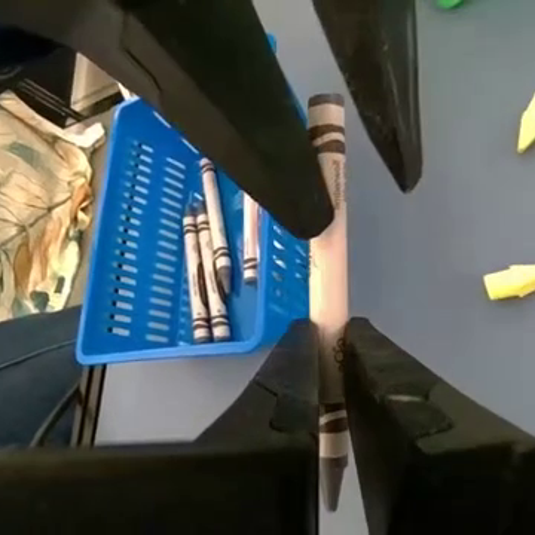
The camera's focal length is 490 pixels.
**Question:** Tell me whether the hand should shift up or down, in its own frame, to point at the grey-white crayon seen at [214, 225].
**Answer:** In the tool frame, pointing straight at the grey-white crayon seen at [214, 225] requires the gripper to move down.

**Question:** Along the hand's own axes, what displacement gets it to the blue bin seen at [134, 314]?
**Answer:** Using the gripper's own axes, the move from the fingertips to the blue bin seen at [134, 314] is 0.092 meters left, 0.060 meters down and 0.139 meters forward.

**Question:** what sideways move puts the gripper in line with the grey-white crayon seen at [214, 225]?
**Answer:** The side-to-side move that centers the gripper on the grey-white crayon seen at [214, 225] is 0.051 meters left.

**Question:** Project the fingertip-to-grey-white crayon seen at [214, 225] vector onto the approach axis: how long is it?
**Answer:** Only counting the approach direction, the grey-white crayon seen at [214, 225] is forward of the fingertip plane by 0.173 meters.

